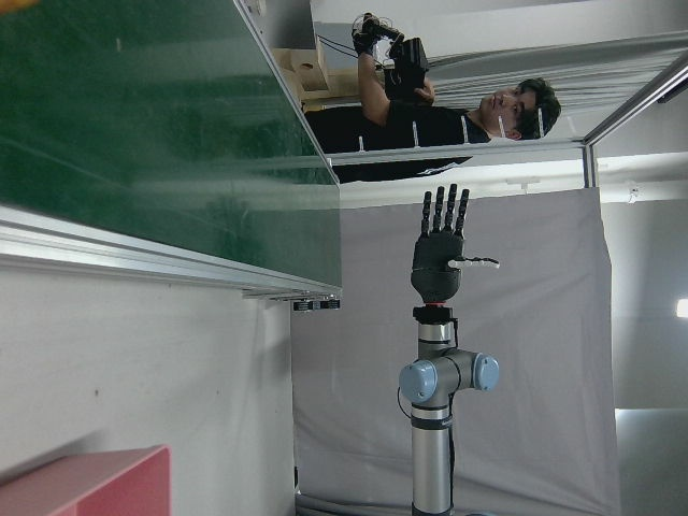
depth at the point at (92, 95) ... 9.7 in.
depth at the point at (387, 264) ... 59.2 in.
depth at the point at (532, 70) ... 96.3 in.
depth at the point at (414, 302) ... 58.4 in.
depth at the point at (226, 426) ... 37.9 in.
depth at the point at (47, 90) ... 8.4 in.
